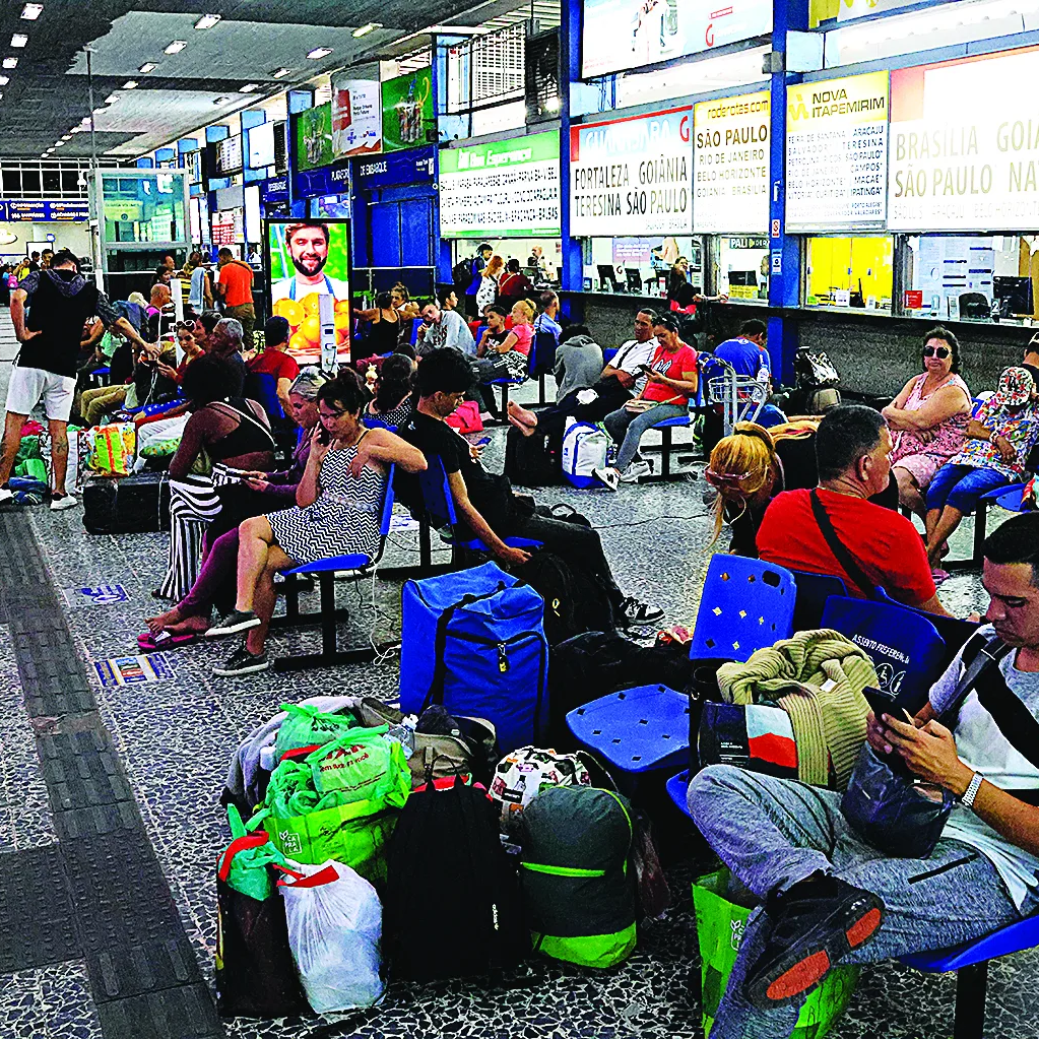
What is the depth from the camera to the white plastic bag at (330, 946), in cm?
286.3
